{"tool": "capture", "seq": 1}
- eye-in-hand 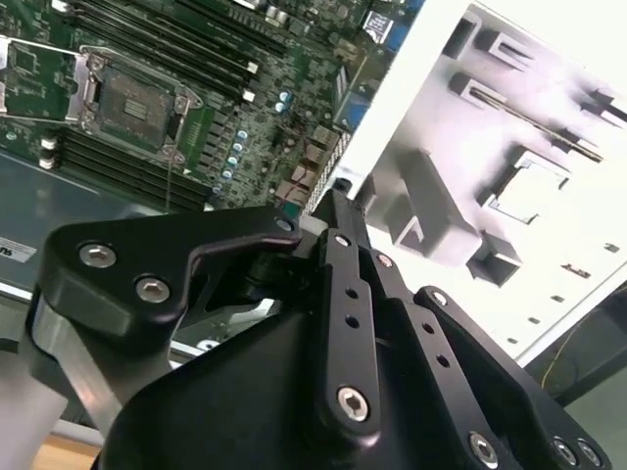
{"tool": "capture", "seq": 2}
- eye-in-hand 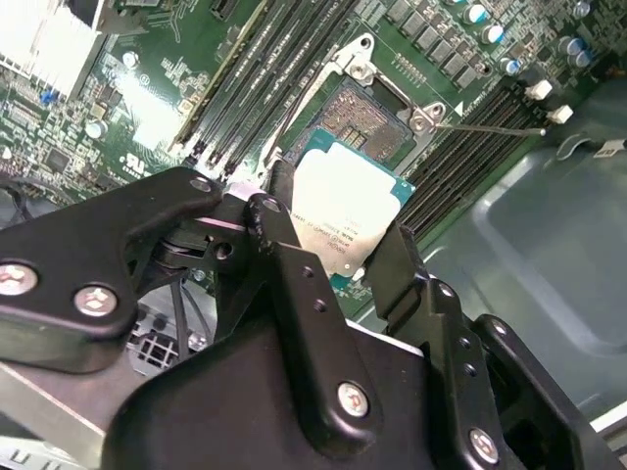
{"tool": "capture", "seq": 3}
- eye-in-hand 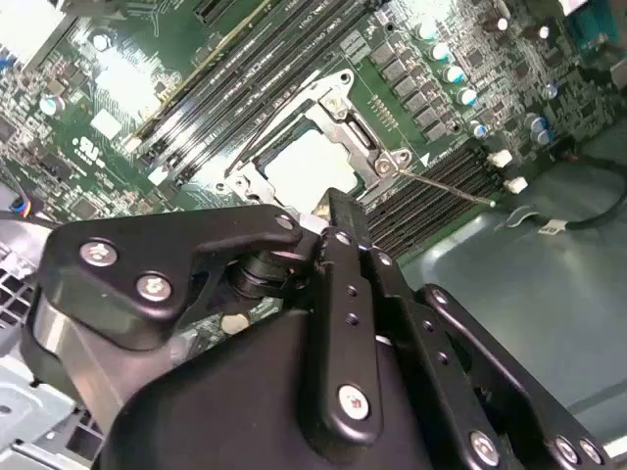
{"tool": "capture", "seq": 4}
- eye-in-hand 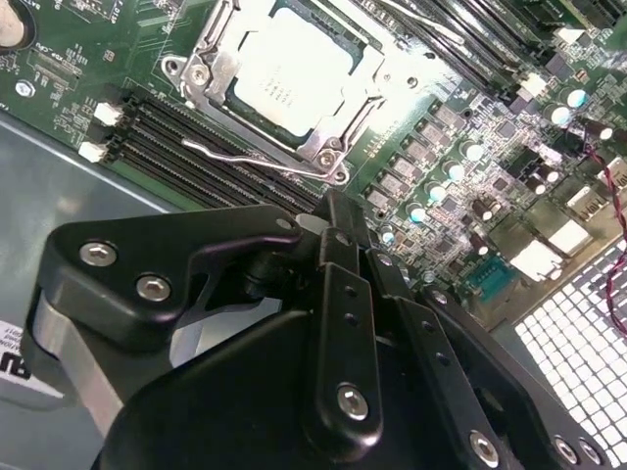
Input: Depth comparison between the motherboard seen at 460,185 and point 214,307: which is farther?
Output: motherboard seen at 460,185
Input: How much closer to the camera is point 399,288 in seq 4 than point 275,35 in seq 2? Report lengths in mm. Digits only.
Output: 88
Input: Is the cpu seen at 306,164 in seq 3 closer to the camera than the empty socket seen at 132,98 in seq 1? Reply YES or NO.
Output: YES.
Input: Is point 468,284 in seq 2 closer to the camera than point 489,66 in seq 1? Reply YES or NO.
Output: YES.
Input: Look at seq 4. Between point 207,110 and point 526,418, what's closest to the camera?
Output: point 526,418
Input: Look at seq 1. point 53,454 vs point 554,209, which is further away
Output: point 53,454
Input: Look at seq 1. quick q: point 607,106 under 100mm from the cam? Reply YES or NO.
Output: NO.
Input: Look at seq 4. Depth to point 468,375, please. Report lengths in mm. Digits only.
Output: 100
